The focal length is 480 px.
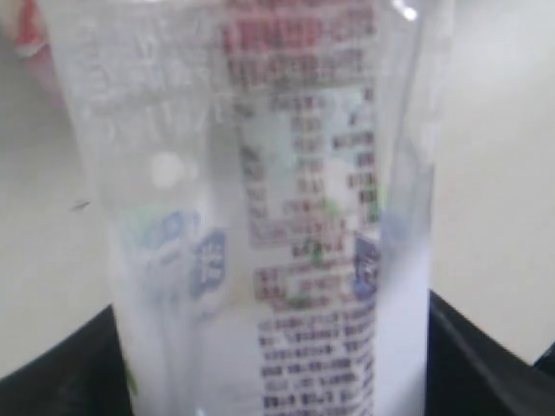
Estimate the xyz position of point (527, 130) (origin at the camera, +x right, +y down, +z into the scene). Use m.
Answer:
(0.197, -0.061, 0.376)

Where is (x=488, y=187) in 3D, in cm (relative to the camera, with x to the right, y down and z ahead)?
(16.3, -1.6, 36.9)

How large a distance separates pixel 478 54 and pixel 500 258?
158 millimetres

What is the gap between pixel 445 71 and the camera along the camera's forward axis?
34.8 centimetres

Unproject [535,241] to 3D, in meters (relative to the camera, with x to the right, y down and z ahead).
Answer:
(0.209, 0.027, 0.389)

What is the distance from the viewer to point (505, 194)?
375 millimetres

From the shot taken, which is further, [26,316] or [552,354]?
[552,354]

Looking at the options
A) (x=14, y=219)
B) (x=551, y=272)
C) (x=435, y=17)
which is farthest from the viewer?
(x=551, y=272)

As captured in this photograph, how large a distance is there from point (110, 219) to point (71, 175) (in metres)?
0.033

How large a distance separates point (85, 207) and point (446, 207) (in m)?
0.251

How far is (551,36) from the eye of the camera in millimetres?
375

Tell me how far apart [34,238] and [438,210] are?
0.269 m

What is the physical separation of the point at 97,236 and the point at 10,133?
73 millimetres

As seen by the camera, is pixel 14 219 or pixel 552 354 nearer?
pixel 14 219

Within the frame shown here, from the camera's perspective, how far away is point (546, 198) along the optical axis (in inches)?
15.29

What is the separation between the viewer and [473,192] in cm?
36.5

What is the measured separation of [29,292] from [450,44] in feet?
1.056

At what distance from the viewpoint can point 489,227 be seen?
1.223ft

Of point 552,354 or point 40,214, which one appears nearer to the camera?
point 40,214

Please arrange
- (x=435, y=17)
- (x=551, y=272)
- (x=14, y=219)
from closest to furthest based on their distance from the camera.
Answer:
(x=14, y=219) → (x=435, y=17) → (x=551, y=272)

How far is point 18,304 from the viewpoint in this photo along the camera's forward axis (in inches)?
10.70

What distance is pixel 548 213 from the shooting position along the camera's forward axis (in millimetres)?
391

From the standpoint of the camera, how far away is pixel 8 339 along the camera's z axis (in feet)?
0.890
